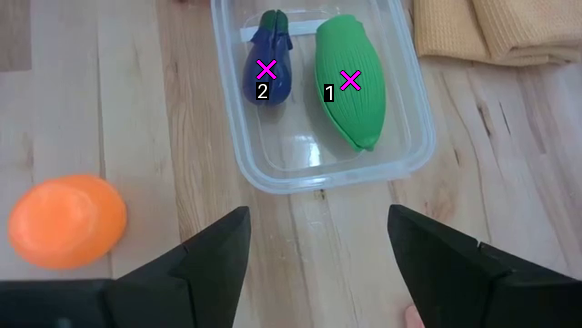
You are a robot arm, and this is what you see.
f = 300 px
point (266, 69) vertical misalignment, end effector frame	Up by 47 mm.
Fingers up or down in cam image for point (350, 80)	Up.
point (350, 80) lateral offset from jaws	Right by 27 mm.
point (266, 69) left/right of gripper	Left.
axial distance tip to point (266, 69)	107 mm.
